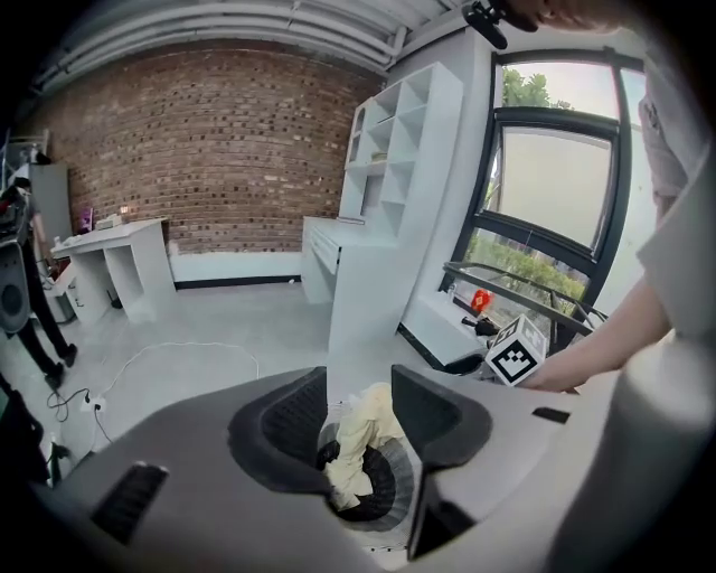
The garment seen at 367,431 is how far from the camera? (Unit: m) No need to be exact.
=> 0.41 m
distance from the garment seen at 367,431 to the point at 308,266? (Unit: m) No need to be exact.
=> 1.33 m
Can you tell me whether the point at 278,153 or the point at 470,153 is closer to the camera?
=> The point at 470,153
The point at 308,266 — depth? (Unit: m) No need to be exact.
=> 1.49 m
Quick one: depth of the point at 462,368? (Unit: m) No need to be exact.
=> 0.31 m
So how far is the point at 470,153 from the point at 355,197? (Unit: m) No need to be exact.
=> 1.10 m
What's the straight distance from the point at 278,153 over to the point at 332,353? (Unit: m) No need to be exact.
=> 1.73 m
